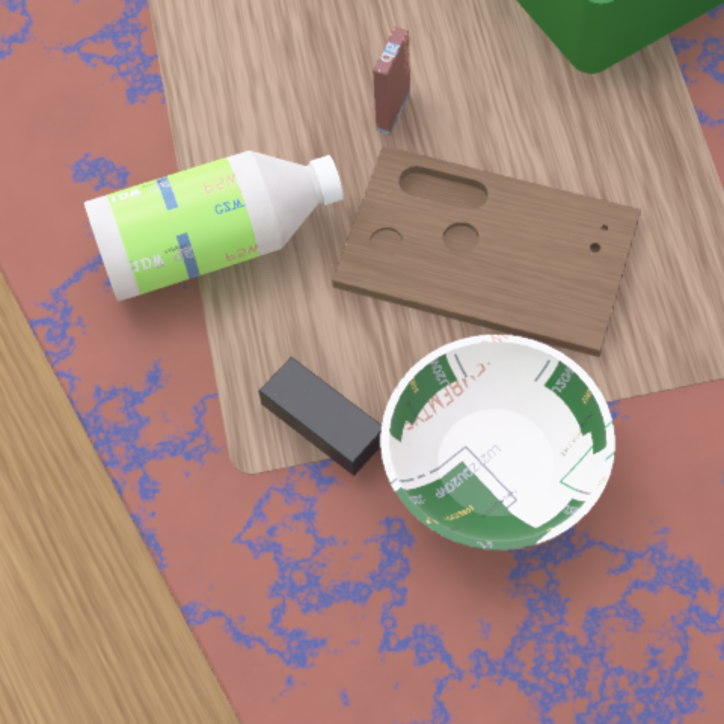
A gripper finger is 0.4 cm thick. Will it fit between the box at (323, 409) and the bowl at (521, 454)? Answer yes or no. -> Yes
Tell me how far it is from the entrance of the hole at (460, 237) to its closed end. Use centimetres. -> 0.5 cm
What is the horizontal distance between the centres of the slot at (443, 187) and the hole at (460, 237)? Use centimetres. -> 4.1 cm
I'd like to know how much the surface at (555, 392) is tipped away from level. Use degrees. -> 48°
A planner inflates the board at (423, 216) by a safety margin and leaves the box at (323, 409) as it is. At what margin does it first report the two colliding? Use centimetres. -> 6.5 cm
